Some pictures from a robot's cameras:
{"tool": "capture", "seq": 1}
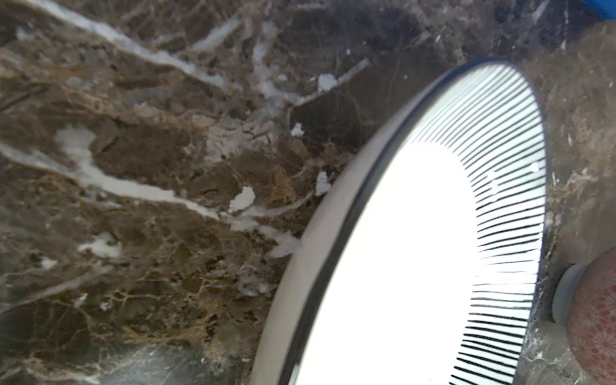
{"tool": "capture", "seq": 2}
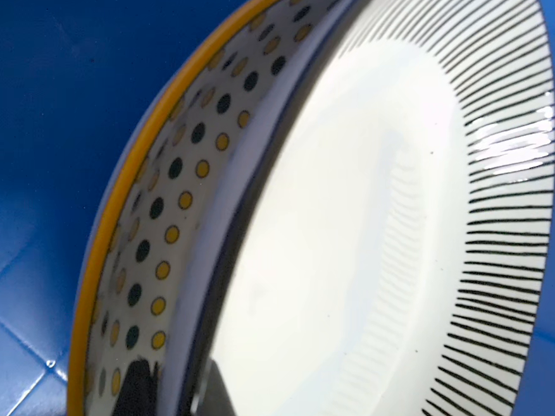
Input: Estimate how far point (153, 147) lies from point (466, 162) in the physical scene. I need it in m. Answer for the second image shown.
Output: Around 0.149 m.
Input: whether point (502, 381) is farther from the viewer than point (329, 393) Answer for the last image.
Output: Yep
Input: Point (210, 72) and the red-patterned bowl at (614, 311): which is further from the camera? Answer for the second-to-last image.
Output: The red-patterned bowl at (614, 311) is the farther one.
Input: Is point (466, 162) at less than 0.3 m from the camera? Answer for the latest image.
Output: Yep
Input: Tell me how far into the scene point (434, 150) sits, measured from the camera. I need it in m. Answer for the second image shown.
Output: It's 0.190 m away.
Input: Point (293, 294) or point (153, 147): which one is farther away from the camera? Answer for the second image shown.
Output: Point (293, 294) is more distant.
